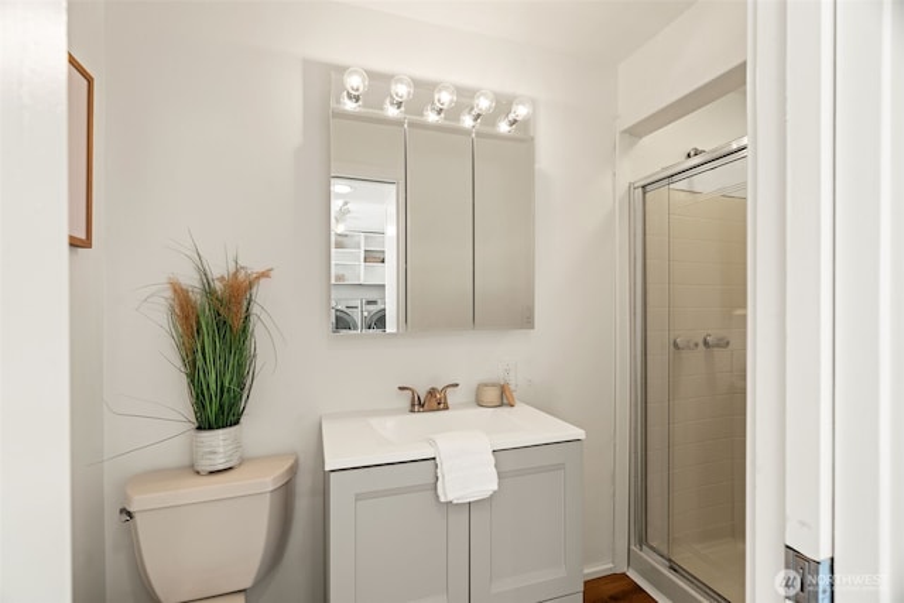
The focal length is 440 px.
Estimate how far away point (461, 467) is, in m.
1.318
